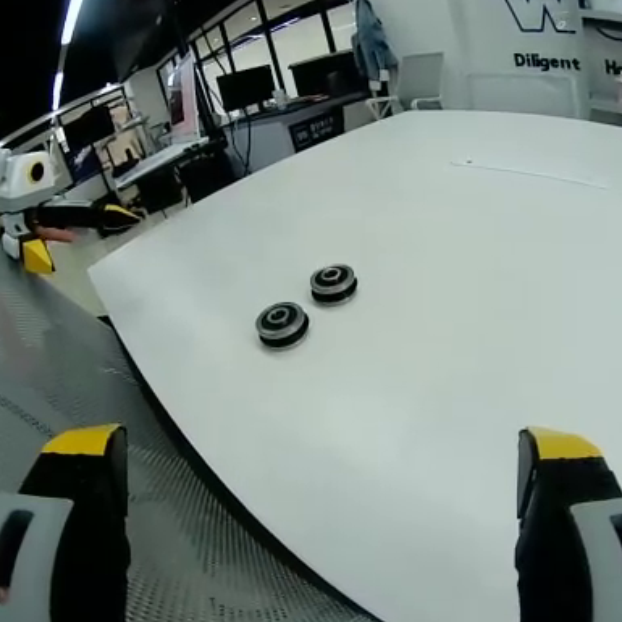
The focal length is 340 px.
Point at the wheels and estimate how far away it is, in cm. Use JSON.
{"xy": [283, 323], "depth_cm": 27.1}
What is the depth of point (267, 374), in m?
0.255
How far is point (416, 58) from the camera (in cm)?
206.7
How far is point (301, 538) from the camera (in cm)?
14.2
